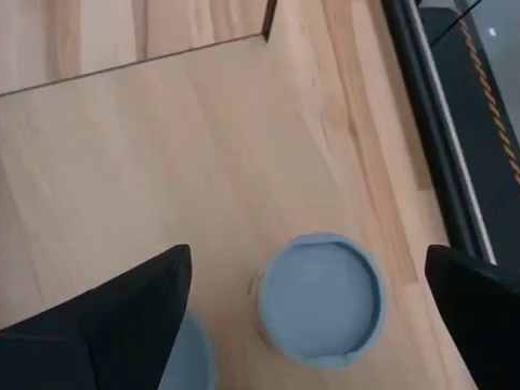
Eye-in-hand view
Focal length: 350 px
The alignment correction needed for the blue-topped can located at (319,298) in the gripper's own frame is 1 centimetre right and 6 centimetres down.
The fingertips would draw even with the blue-topped can located at (319,298) after a forward move of 5 centimetres.
